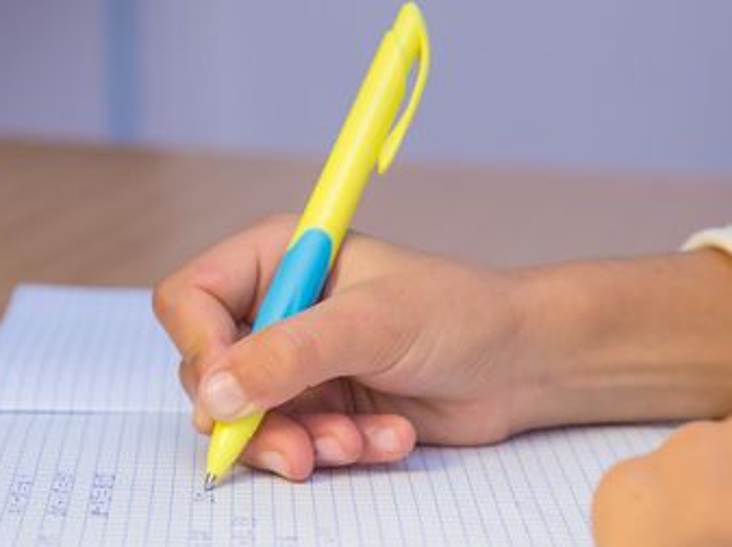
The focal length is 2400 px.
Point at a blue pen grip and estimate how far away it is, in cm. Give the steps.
Location: (296, 278)
Endpoints: (257, 331), (326, 233)
Apparent span = √((326 - 257)² + (331 - 233)²) = 120 px
True span ≈ 3.2 cm
Distance from the camera = focal length · true span / apparent span = 2400 · 3.2 / 120 = 64.0 cm
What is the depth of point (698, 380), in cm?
67.3
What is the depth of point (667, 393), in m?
0.666
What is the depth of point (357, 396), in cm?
66.1
